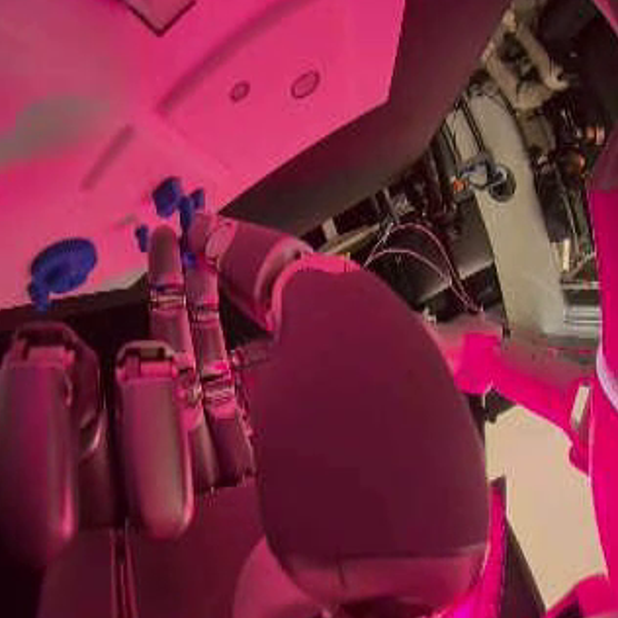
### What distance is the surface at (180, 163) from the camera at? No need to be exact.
About 17 centimetres.

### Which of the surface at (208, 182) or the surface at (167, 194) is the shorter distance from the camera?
The surface at (167, 194).

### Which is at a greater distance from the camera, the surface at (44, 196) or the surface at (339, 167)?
The surface at (339, 167).

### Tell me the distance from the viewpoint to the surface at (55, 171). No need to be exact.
About 9 centimetres.

